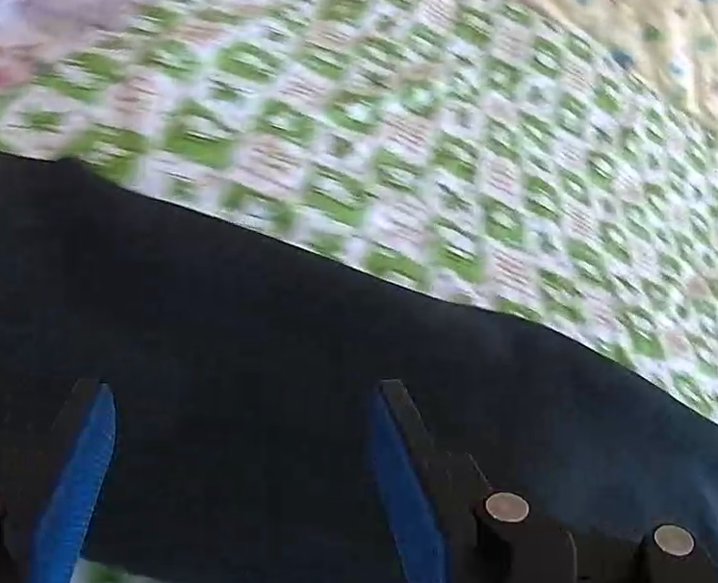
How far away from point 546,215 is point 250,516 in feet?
1.074

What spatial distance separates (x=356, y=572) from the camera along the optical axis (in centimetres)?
19.6

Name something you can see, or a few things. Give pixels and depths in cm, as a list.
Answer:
- dark pants (252,362): 22.7 cm

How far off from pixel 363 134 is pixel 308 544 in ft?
0.927

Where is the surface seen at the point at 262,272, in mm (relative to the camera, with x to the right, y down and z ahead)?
(-41, -8, 251)

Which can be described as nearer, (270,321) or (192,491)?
(192,491)

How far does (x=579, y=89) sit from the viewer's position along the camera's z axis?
21.83 inches

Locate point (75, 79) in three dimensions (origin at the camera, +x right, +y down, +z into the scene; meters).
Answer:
(-0.160, -0.122, 0.299)

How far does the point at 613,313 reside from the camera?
39.4 cm

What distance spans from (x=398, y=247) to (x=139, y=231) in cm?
15.4

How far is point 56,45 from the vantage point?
307mm

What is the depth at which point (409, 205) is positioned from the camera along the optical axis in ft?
1.212

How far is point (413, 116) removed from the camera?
17.28 inches

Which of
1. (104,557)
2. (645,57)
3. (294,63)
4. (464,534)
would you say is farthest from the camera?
(645,57)

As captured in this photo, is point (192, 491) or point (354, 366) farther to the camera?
point (354, 366)

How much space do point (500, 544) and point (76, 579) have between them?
0.148 m

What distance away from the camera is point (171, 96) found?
1.079ft

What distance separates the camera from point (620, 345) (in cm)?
37.2
